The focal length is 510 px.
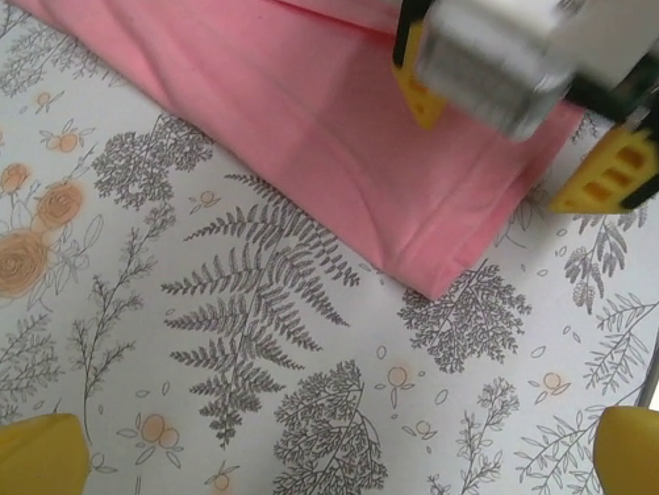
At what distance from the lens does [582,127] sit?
28.3cm

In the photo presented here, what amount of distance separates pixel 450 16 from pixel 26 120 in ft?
0.976

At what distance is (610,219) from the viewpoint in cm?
26.3

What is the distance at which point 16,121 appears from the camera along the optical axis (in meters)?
0.326

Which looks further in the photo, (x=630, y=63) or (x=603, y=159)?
(x=603, y=159)

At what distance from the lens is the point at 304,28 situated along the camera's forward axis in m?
0.327

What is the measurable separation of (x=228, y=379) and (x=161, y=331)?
45mm

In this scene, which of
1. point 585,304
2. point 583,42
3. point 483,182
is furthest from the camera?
point 483,182

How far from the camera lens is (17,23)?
358mm

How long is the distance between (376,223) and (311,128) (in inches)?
2.86

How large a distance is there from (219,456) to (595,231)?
218mm

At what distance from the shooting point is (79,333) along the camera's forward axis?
0.270 meters

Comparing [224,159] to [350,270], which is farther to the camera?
[224,159]

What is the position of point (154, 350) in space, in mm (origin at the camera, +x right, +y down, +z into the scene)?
(-90, 53, 263)

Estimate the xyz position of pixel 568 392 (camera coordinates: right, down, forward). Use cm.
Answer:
(11.1, 6.7, 23.6)

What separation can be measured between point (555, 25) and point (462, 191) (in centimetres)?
15.4

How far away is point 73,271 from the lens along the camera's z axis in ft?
0.930

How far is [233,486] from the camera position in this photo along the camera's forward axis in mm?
236

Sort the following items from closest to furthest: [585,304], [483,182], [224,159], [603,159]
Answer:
[603,159] → [585,304] → [483,182] → [224,159]

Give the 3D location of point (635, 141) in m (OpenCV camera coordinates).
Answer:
(0.111, -0.038, 0.184)

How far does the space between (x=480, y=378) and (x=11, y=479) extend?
20.7cm

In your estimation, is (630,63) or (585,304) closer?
(630,63)

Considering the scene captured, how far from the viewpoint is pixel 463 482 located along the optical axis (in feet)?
0.744
